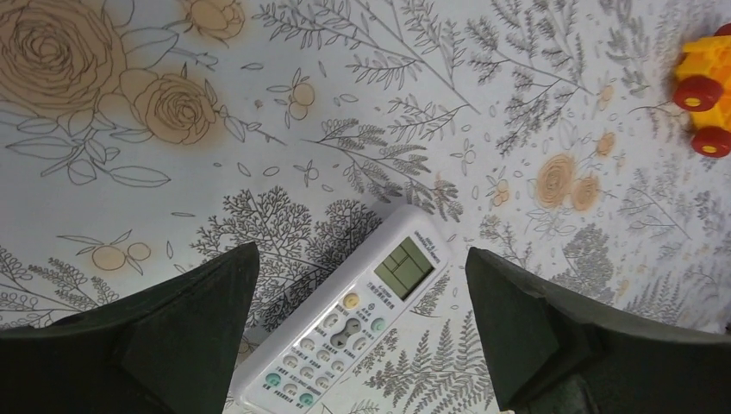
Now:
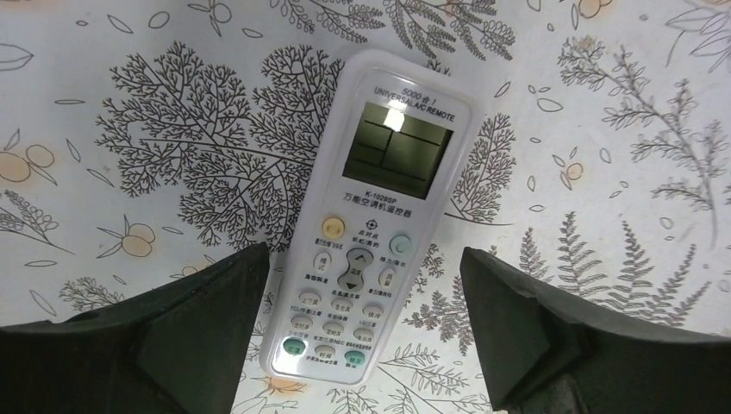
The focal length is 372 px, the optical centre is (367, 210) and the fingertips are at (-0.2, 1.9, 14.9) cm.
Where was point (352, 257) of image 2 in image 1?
[351, 324]
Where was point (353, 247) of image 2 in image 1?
[352, 317]
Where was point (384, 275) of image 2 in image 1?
[360, 342]
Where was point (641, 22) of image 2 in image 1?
[517, 212]
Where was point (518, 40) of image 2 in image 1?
[464, 213]
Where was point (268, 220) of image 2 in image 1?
[296, 308]
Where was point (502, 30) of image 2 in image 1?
[458, 206]
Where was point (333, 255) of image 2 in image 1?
[339, 319]
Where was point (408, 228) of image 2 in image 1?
[387, 316]
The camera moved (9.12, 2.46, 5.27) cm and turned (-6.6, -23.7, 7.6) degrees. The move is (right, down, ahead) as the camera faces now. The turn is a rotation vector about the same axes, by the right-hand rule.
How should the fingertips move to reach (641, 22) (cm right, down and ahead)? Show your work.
Match in image 1: (517, 212)
Lens distortion: small
Corrected for the turn = (517, 212) rotated by (6.6, 23.7, -7.6) degrees = (746, 123)
Shift in x = 746 - 641 = 105 px
Pixels from centre = 746 - 367 = 379 px
Depth = (focal length * move right - pixels from centre * move ahead) / shift = (372 * 9.12 - 379 * 5.27) / 105 = (3392.64 - 1997.33) / 105 = 1395.31 / 105 = 13.3 cm
Right of the camera ≈ 10.0 cm
Down from the camera ≈ -6.9 cm
From the fingertips = (right, down, depth) - fingertips = (10.0, -6.9, 13.3) - (-0.2, 1.9, 14.9) = (10.2, -8.8, -1.6) cm
Between the fingers? no
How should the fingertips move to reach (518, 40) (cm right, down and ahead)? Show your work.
Match in image 1: (464, 213)
Lens distortion: small
Corrected for the turn = (464, 213) rotated by (6.6, 23.7, -7.6) degrees = (659, 137)
Shift in x = 659 - 518 = 141 px
Pixels from centre = 659 - 367 = 292 px
Depth = (focal length * move right - pixels from centre * move ahead) / shift = (372 * 9.12 - 292 * 5.27) / 141 = (3392.64 - 1538.84) / 141 = 1853.8 / 141 = 13.1 cm
Right of the camera = (x - centre x) * depth / focal length = (518 - 367) * 13.1 / 372 = 5.3 cm
Down from the camera = (y - centre y) * depth / focal length = (40 - 210) * 13.1 / 372 = -6.0 cm
From the fingertips = (right, down, depth) - fingertips = (5.3, -6.0, 13.1) - (-0.2, 1.9, 14.9) = (5.5, -7.9, -1.8) cm
Between the fingers? no
